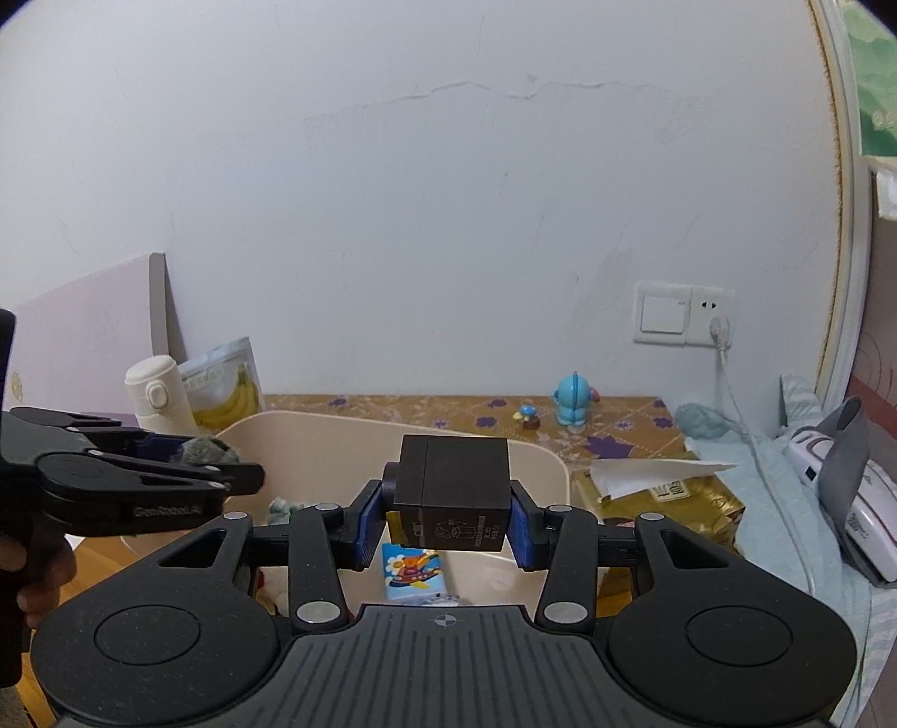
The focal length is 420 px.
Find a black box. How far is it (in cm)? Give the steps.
Location: (453, 484)
Endpoints: (395, 490), (510, 495)
Apparent span = √((510 − 395)² + (495 − 490)²) = 115 px
Real span ≈ 3.3 cm
Depth = focal length × real span / apparent span = 420 × 3.3 / 115 = 12.1 cm
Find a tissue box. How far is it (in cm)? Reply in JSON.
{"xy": [412, 572], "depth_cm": 30.4}
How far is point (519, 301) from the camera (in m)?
0.564
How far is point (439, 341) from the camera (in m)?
0.607
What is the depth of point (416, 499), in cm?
11.6
